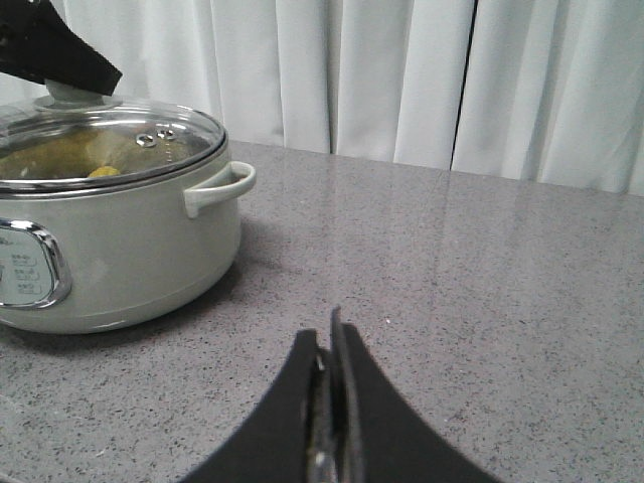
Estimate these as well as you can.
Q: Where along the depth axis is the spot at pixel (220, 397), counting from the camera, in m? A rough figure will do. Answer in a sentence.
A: The camera sees the spot at pixel (220, 397) at a depth of 0.36m.
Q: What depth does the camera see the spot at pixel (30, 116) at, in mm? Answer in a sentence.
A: The camera sees the spot at pixel (30, 116) at a depth of 476mm.
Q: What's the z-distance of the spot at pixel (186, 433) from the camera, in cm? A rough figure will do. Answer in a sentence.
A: From the viewpoint of this photo, the spot at pixel (186, 433) is 33cm away.
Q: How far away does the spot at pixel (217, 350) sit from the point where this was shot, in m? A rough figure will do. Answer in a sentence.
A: Looking through the camera, the spot at pixel (217, 350) is about 0.40m away.
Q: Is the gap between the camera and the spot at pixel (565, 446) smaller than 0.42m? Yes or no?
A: yes
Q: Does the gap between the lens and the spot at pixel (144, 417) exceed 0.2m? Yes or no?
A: yes
